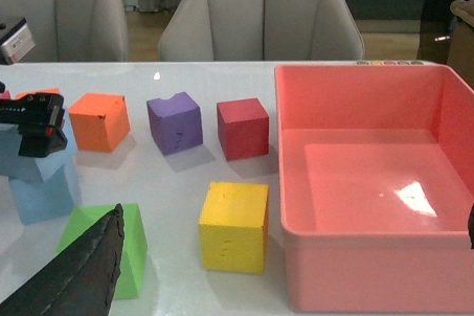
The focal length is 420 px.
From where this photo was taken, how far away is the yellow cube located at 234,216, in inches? Approximately 15.1 in.
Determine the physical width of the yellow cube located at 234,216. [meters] Approximately 0.062 m.
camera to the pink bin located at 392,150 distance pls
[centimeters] Approximately 58.0 cm.
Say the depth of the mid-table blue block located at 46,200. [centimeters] Approximately 45.8 cm.
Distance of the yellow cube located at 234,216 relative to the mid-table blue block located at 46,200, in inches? Approximately 8.8 in.
